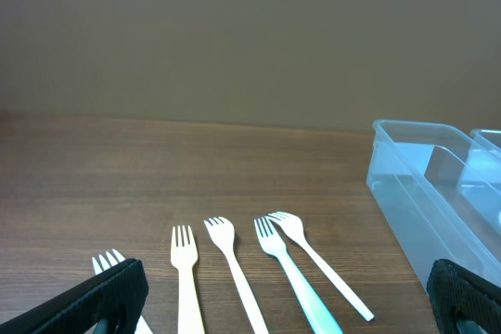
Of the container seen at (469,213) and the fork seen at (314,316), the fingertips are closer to the fork.
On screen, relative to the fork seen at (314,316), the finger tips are higher.
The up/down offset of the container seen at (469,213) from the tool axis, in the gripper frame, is 17.8 cm down.
